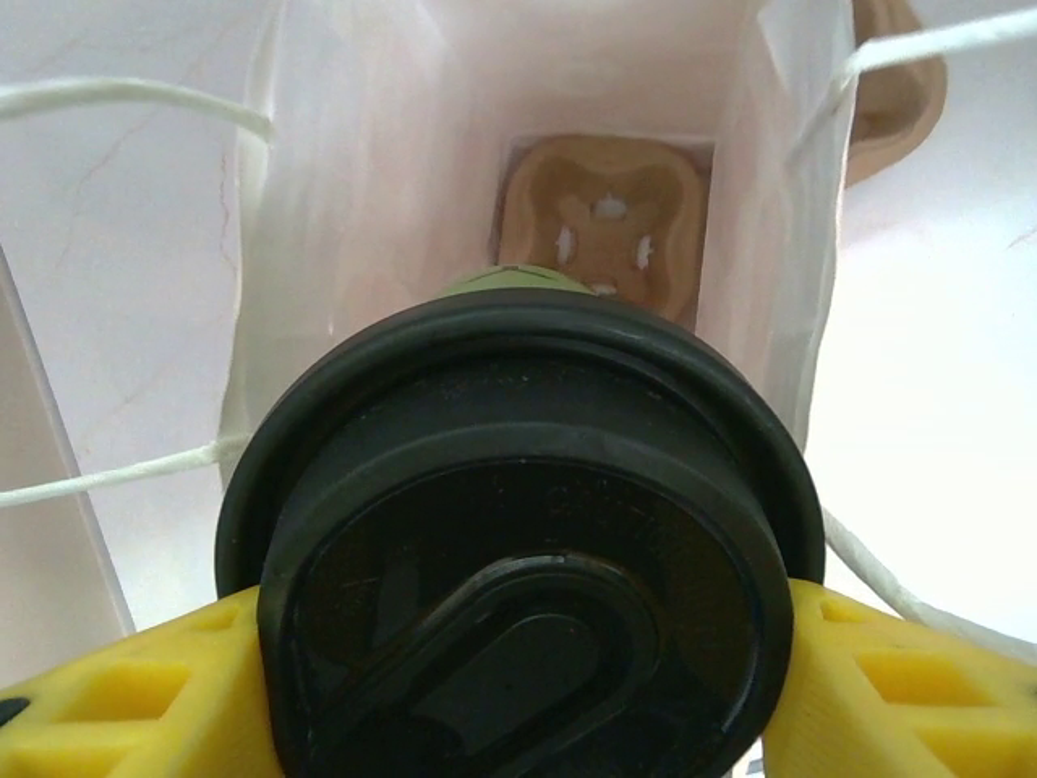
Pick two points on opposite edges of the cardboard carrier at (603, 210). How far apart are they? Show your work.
Physical span ≈ 11.2 cm
Edge pixels: (509, 179), (701, 243)
Span in pixels = √((701 − 509)² + (243 − 179)²) = 202 px
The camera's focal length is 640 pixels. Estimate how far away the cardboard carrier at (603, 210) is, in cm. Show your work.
Distance from the camera = focal length × physical span / span in pixels = 640 × 11.2 / 202 = 35.5 cm
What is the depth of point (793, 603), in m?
0.089
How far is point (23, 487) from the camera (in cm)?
48.8
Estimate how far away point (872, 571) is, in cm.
35.3
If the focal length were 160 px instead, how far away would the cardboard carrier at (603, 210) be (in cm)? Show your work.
Distance from the camera = focal length × physical span / span in pixels = 160 × 11.2 / 202 = 8.9 cm
